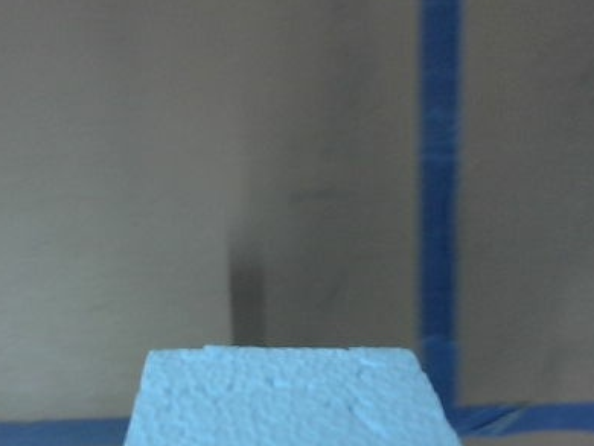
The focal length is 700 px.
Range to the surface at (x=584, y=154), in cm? 18.2
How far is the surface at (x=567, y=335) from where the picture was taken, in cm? 19.4
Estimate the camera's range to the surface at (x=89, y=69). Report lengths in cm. 16.9
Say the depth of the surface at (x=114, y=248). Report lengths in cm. 18.1
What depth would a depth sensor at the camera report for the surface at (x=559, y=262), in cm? 18.8
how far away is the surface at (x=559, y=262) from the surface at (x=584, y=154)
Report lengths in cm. 2.8
